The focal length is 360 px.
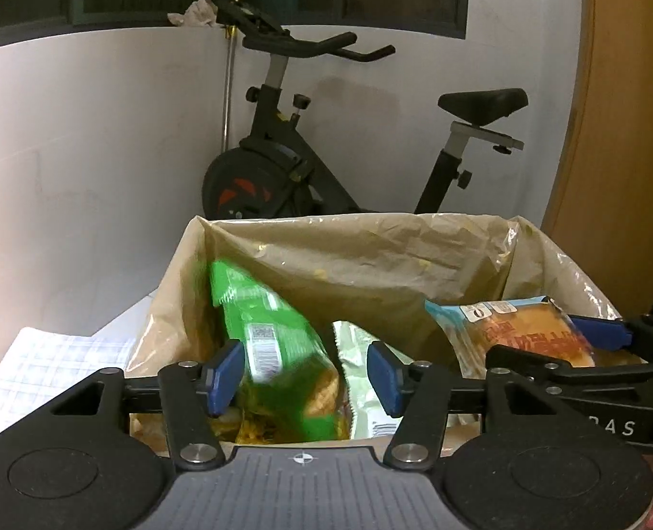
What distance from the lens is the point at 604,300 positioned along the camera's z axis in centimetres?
20.0

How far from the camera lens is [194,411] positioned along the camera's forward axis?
0.073m

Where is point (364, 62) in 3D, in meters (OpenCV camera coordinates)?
(0.145, -0.728, 1.130)

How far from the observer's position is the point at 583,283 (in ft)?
0.724

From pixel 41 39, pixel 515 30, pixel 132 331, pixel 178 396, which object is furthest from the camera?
pixel 132 331

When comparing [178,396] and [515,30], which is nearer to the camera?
[178,396]

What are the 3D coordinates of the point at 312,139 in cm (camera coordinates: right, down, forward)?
(-5.2, -50.5, 137.0)

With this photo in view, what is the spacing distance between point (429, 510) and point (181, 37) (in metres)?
1.461

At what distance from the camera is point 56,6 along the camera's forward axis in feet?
2.152

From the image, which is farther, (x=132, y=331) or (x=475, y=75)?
(x=132, y=331)

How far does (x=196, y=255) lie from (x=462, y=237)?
21.0 centimetres

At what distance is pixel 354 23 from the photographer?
3.867ft

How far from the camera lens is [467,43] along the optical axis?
0.961 metres

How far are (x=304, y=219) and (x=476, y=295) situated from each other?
6.55 inches

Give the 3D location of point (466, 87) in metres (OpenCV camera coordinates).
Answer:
(0.483, -0.596, 1.033)

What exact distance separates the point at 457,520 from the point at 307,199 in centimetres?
117.2

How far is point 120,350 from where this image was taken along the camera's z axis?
42.3cm

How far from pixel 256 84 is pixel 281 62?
44.2 cm

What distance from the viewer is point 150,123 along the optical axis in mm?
1066

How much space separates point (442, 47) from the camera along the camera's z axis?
99.9 centimetres

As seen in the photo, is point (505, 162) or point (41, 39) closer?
point (41, 39)

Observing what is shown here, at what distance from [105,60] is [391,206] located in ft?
3.768

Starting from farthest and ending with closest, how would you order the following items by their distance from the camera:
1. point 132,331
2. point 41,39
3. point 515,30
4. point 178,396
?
point 132,331
point 515,30
point 41,39
point 178,396
